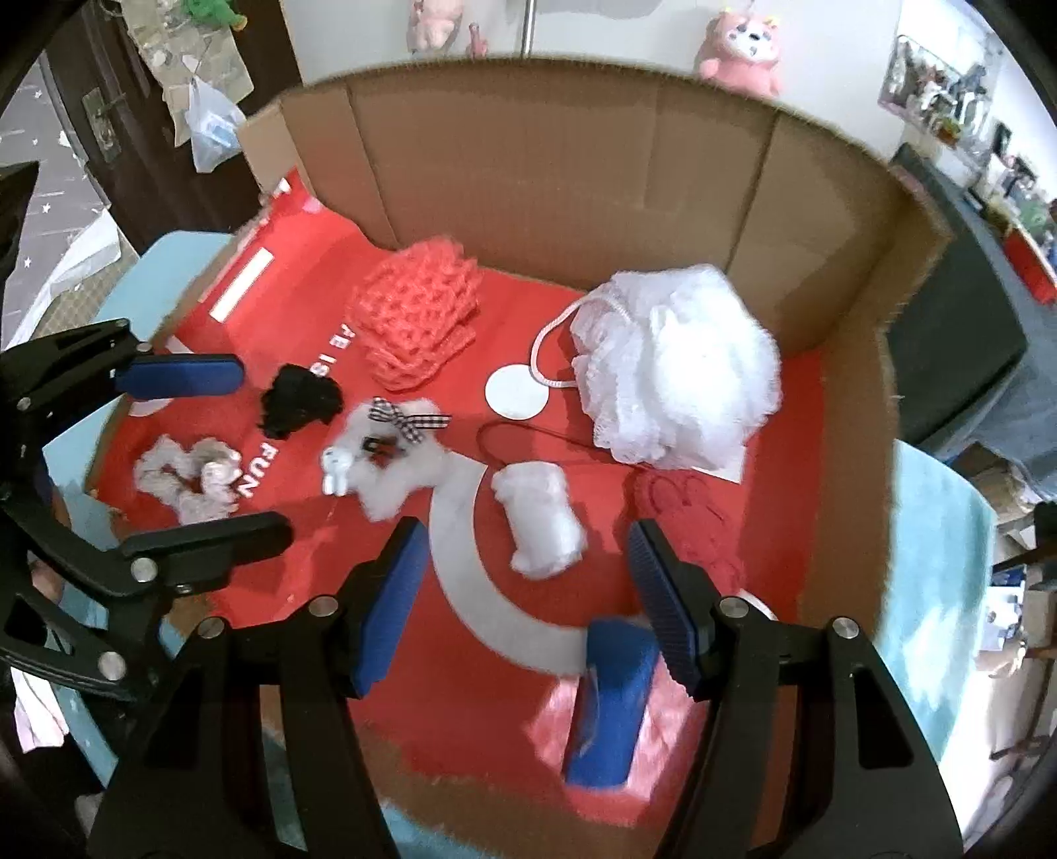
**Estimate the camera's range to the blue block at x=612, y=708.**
4.8 inches

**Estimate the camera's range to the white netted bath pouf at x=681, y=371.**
5.4 inches

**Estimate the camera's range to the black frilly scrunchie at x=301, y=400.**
7.1 inches

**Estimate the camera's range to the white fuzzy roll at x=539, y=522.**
6.0 inches

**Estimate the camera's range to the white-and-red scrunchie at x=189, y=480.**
6.6 inches

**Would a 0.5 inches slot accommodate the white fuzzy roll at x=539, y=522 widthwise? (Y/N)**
N

